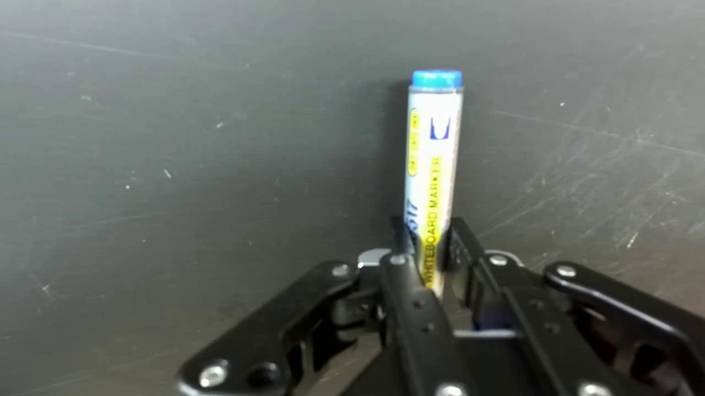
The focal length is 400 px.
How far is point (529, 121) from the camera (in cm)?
17.0
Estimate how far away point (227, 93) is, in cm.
15.6
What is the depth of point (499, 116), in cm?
16.8
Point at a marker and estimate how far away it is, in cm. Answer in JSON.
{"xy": [437, 84], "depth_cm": 13.6}
